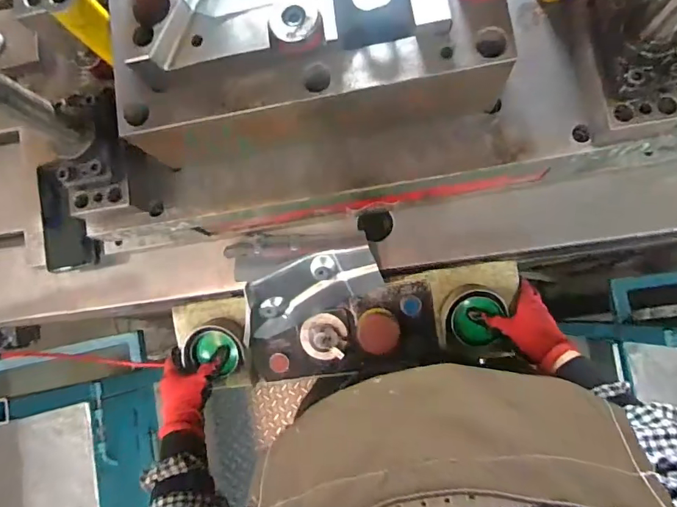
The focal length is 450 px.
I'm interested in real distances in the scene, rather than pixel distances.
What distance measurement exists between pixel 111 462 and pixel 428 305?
74.9 cm

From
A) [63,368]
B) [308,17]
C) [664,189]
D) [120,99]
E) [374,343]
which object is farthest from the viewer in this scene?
[63,368]

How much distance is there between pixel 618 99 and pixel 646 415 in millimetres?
300

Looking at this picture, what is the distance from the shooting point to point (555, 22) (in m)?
0.53

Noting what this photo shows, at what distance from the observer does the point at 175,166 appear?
1.737ft

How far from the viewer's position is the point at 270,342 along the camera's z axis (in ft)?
2.18

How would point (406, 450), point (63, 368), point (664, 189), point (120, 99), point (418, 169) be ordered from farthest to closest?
point (63, 368) > point (664, 189) > point (418, 169) > point (120, 99) > point (406, 450)

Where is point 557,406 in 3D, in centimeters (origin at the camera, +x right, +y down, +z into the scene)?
(15.6, 10.9, 32.2)

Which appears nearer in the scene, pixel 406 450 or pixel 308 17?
pixel 406 450

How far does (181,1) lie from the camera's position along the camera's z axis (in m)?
0.40

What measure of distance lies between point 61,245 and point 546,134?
0.68 m

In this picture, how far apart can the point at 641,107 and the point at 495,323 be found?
0.29m

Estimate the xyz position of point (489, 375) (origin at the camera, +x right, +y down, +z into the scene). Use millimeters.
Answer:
(118, 95, 353)

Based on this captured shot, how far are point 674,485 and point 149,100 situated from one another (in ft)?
1.85

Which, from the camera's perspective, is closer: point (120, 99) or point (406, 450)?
point (406, 450)

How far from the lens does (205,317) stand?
0.67 m

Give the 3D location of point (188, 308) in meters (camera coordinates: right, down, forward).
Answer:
(-0.226, 0.082, 0.682)

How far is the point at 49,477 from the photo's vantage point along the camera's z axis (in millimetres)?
1120

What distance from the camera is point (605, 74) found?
436 millimetres

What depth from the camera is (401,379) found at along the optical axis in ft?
1.24

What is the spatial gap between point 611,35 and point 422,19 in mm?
178

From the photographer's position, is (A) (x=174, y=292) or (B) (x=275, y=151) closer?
(B) (x=275, y=151)

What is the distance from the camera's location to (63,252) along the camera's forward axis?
2.238ft
